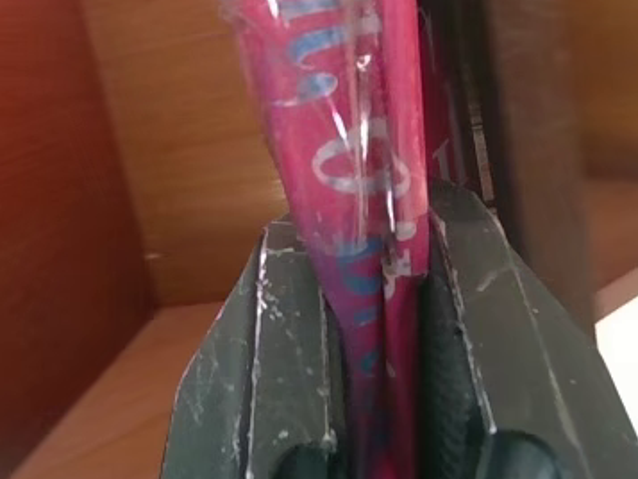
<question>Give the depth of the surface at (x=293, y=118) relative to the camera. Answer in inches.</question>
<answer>2.6 in</answer>
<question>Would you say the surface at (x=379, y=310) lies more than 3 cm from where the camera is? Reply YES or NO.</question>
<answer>YES</answer>
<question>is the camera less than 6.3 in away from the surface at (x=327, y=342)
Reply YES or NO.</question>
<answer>YES</answer>
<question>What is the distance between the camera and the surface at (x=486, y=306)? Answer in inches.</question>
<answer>2.7 in</answer>
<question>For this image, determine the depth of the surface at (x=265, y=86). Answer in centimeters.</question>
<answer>6.5 cm</answer>
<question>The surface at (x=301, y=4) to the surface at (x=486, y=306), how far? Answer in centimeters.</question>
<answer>3.3 cm</answer>
